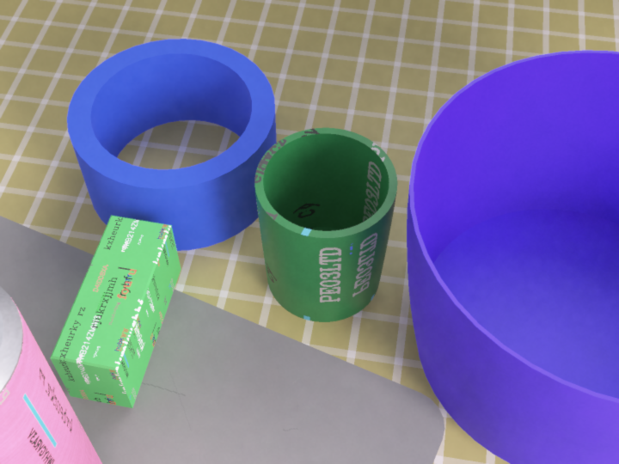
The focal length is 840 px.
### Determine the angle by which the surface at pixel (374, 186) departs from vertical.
2°.

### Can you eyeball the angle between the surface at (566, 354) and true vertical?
90°.

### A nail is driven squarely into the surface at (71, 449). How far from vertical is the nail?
90°.

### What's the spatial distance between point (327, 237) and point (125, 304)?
9.0 cm.

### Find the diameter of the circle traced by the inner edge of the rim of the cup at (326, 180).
5.2 cm.

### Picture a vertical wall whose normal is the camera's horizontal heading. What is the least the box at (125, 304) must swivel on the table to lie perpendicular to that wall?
11°.

